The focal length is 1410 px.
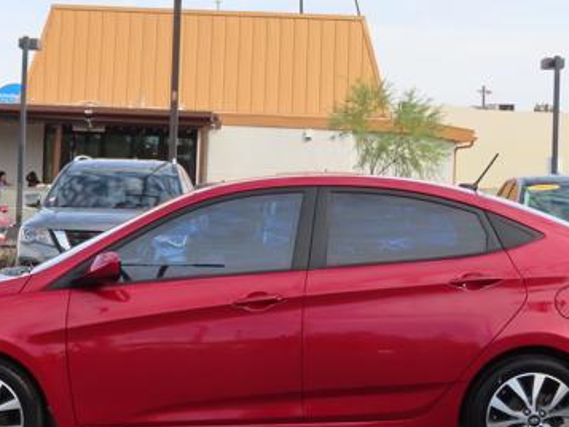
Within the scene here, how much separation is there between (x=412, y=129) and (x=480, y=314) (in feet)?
102

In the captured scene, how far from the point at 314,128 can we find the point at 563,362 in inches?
1242

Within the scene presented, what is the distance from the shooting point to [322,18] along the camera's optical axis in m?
42.9

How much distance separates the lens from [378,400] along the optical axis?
7.11 meters

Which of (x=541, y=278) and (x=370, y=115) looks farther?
(x=370, y=115)

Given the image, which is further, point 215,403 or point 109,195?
point 109,195

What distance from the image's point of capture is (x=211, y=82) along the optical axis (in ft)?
142

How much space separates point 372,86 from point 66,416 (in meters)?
33.0

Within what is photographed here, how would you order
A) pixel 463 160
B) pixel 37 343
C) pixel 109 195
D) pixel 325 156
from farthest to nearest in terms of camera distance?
pixel 463 160 → pixel 325 156 → pixel 109 195 → pixel 37 343

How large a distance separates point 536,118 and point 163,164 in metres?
55.3

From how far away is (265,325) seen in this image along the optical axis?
7020 millimetres

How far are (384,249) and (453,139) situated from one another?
111 ft

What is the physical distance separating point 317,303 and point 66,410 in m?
1.36

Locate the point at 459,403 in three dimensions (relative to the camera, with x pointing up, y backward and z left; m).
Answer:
(-0.96, -7.14, -0.88)

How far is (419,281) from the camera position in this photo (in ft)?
23.4

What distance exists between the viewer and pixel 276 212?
23.8ft

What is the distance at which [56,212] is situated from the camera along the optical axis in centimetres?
1444

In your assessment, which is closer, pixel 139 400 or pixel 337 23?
pixel 139 400

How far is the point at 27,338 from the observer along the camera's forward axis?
6.96 m

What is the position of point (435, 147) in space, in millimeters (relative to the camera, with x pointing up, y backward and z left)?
(1797, -38190, -4110)

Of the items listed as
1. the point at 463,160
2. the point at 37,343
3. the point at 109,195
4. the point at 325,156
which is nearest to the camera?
the point at 37,343

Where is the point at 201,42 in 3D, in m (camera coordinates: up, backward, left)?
(5.30, -43.34, 2.56)

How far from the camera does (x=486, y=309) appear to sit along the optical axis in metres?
7.09
